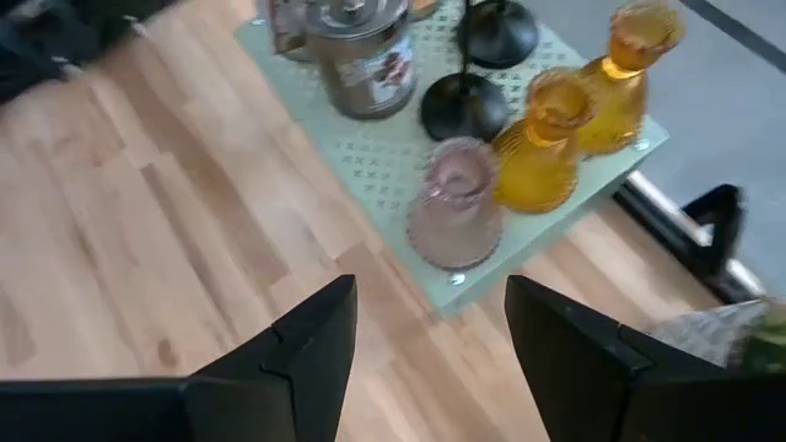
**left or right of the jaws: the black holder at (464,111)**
right

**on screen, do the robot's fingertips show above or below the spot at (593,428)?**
above

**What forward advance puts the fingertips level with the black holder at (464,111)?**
212 mm

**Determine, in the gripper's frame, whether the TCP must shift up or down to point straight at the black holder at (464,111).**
up

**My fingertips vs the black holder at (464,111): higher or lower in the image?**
lower

